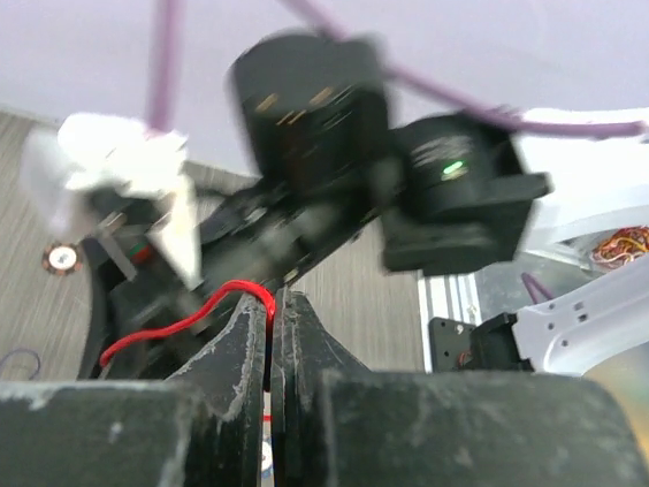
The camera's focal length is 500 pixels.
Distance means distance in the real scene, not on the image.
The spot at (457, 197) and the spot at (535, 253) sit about 59.8 cm from each other.
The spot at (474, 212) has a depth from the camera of 24.6 cm.
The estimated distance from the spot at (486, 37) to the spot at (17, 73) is 57.4 cm.
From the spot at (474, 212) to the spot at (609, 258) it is 67.6 cm.
